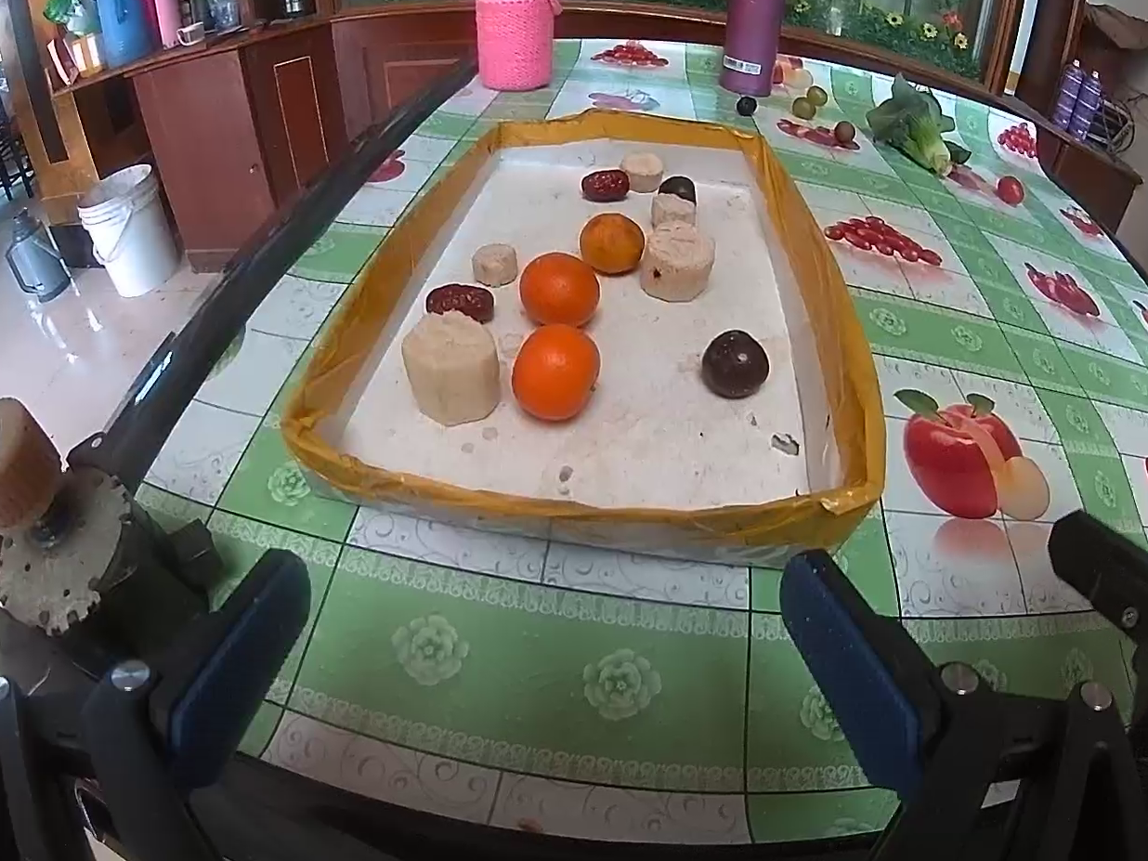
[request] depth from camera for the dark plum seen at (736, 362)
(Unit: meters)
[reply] about 0.21 meters
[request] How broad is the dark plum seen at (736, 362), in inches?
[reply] about 1 inch
